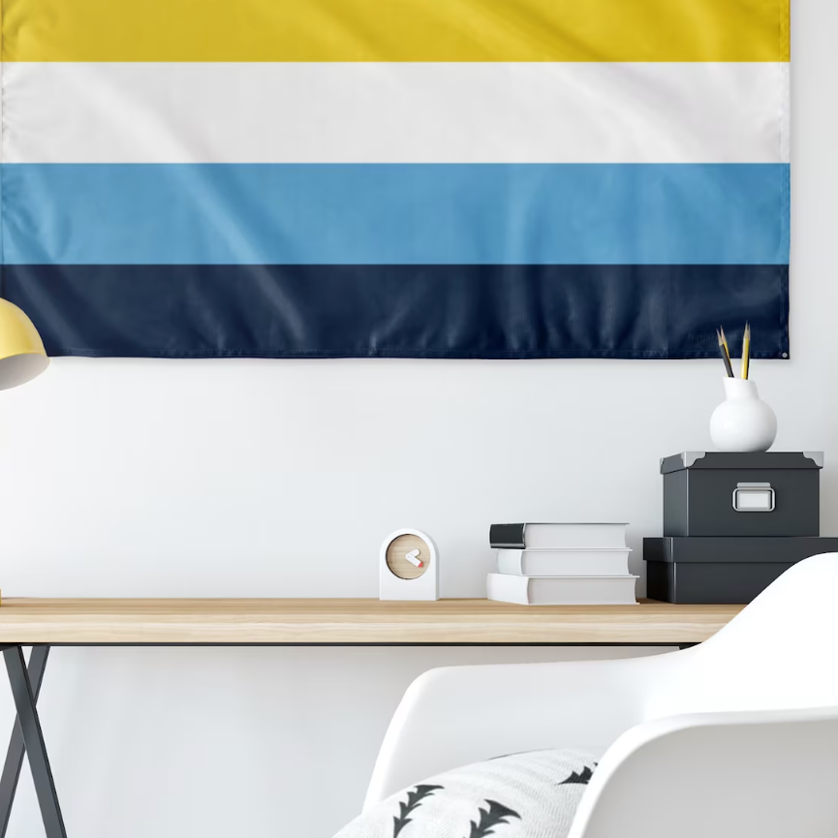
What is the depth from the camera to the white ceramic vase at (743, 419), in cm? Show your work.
Opposite edges: (741, 378), (741, 452)
Actual span across the view ≈ 11.7 cm
Span in the image = 452 - 378 = 74 px
Focal length ≈ 1120 px
Depth = focal length * actual span / span in the image = 1120 * 11.7 / 74 = 177.1 cm
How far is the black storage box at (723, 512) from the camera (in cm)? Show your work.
Opposite edges: (663, 494), (819, 494)
Actual span across the view ≈ 23.7 cm
Span in the image = 819 - 663 = 156 px
Depth = focal length * actual span / span in the image = 1120 * 23.7 / 156 = 170.2 cm
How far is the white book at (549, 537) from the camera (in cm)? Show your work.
Opposite edges: (489, 536), (625, 536)
Actual span across the view ≈ 21.0 cm
Span in the image = 625 - 489 = 136 px
Depth = focal length * actual span / span in the image = 1120 * 21.0 / 136 = 172.9 cm
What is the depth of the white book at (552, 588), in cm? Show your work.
Opposite edges: (486, 588), (635, 590)
Actual span across the view ≈ 22.8 cm
Span in the image = sqrt((635 - 486)^2 + (590 - 588)^2) = 149 px
Depth = focal length * actual span / span in the image = 1120 * 22.8 / 149 = 171.4 cm
